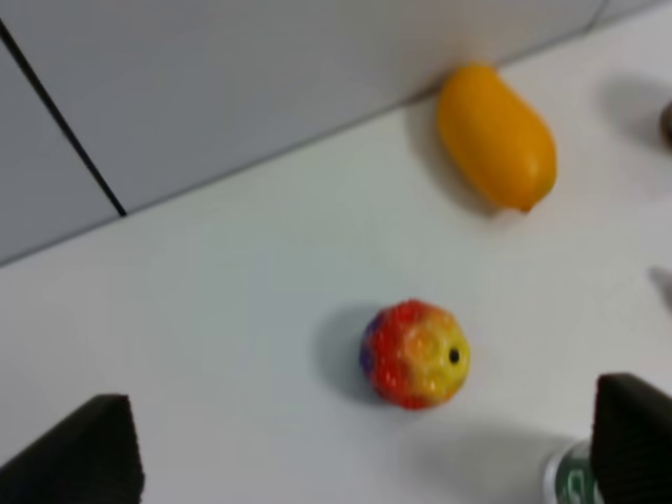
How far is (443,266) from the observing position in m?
0.457

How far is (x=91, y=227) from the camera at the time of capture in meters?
0.426

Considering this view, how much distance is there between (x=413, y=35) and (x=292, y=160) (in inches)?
4.78

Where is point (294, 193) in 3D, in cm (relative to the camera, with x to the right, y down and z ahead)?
(-3.4, -4.5, 45.8)

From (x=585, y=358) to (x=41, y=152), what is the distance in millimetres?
366

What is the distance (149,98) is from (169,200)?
111mm

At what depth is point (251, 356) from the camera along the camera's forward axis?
0.405 metres

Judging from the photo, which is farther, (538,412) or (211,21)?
(538,412)

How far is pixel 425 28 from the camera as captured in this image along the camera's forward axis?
1.383 ft

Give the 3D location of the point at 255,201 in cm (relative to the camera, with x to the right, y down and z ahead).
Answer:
(-6.1, -3.9, 45.1)

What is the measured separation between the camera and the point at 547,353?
441mm

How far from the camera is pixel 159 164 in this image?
407 millimetres

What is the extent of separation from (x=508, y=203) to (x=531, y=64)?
0.161 metres

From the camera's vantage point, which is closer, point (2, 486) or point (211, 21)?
point (2, 486)

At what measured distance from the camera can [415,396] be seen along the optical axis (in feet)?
1.223

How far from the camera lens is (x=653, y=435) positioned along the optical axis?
3.90 inches

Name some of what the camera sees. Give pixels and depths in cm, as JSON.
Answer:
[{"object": "colorful ball", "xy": [414, 355], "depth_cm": 36.9}]

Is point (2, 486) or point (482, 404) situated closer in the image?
point (2, 486)
